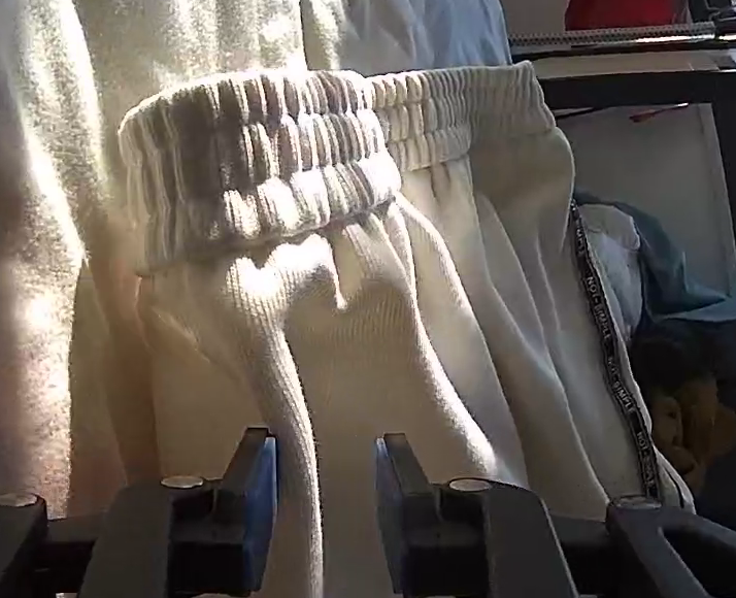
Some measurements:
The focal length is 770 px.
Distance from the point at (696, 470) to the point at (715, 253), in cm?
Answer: Roughly 51.9 centimetres.
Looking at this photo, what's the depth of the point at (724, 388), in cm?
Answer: Roughly 155.2 centimetres.
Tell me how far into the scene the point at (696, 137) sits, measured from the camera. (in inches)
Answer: Roughly 59.6 inches.
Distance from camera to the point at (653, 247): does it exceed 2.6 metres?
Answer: No.
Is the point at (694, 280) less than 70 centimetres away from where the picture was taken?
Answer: No.
